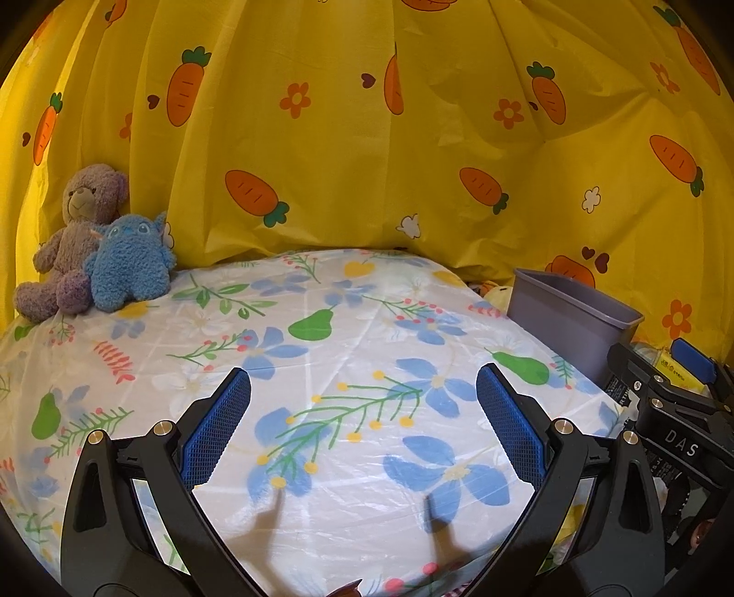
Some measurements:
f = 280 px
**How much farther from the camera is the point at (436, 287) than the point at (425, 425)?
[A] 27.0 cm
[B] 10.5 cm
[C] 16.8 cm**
[A] 27.0 cm

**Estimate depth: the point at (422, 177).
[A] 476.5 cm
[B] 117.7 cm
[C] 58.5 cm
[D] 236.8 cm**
[C] 58.5 cm

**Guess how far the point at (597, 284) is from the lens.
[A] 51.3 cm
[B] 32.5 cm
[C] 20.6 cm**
[A] 51.3 cm

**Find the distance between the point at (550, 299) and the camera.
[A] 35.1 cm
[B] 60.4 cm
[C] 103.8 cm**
[A] 35.1 cm

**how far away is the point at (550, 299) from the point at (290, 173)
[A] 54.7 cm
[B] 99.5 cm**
[A] 54.7 cm

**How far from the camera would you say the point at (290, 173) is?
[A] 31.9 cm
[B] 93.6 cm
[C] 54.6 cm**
[C] 54.6 cm

